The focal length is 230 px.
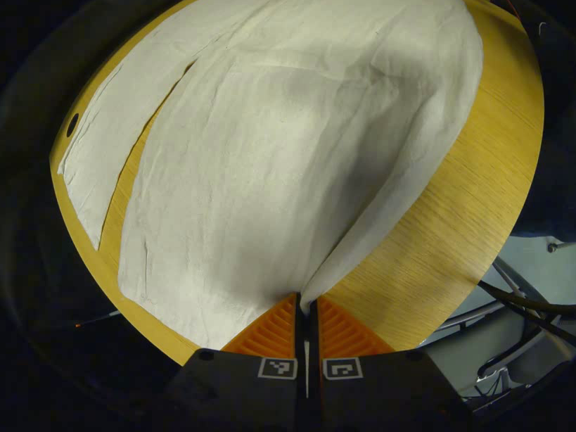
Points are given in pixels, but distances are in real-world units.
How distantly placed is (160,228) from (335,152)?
0.528ft

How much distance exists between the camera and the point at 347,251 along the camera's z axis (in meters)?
0.134

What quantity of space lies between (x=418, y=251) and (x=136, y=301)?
0.285 metres

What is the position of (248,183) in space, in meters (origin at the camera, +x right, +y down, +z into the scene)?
(-0.027, -0.025, 0.151)

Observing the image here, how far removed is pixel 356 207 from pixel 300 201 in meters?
0.036

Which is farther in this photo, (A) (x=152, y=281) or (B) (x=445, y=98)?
(A) (x=152, y=281)

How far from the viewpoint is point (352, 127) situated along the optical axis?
0.129m

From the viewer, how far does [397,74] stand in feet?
0.382

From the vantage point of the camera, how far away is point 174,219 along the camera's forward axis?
173 mm

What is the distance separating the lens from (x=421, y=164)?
0.118m

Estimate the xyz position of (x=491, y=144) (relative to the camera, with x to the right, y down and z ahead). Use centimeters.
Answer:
(14.3, -5.6, 10.3)

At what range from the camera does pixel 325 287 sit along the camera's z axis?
0.140 meters

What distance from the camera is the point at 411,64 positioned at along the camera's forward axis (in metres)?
0.111

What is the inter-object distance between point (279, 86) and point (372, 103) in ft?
0.229

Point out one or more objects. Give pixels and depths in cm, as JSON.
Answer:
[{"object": "table", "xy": [457, 216], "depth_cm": 11.6}, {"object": "trousers", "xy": [295, 138], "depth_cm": 14.0}]

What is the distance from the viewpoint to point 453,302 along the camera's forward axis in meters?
0.118

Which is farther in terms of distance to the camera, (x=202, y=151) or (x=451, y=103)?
(x=202, y=151)
